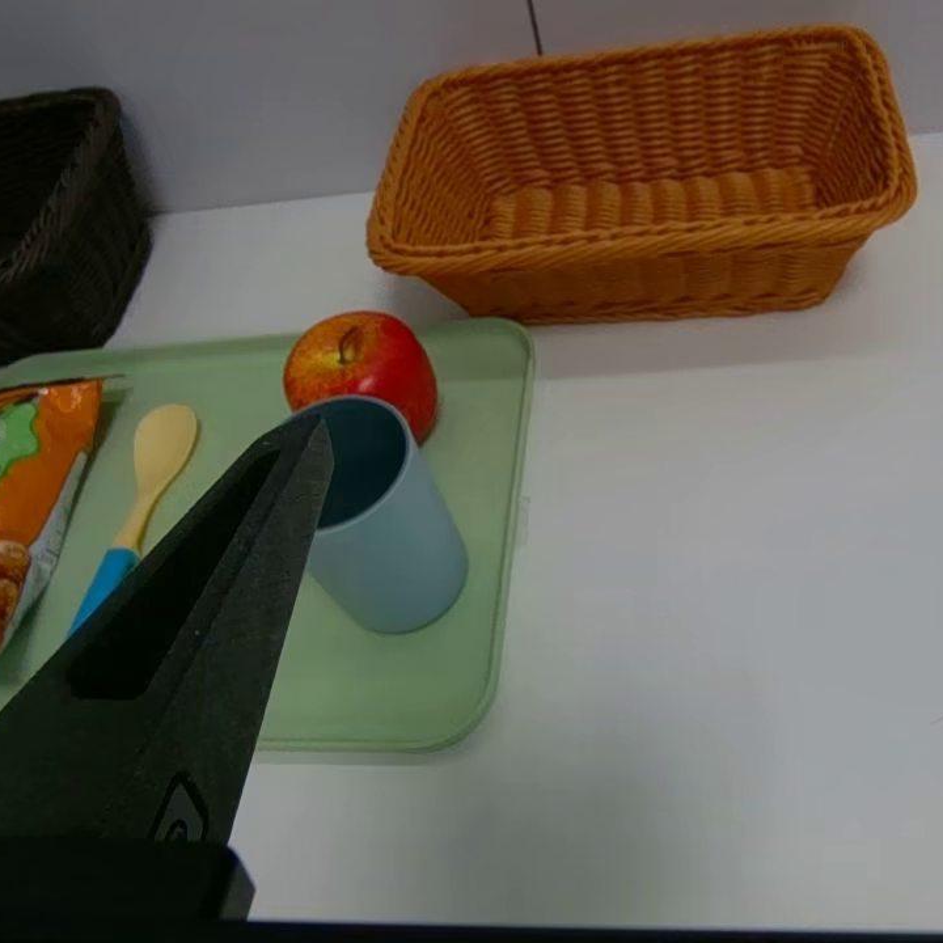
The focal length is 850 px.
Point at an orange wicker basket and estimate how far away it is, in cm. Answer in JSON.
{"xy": [658, 181], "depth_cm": 58.5}
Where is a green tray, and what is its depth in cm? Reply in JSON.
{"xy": [379, 692], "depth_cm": 39.8}
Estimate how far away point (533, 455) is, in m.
0.468
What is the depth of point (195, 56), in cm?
56.7
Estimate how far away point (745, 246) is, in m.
0.426
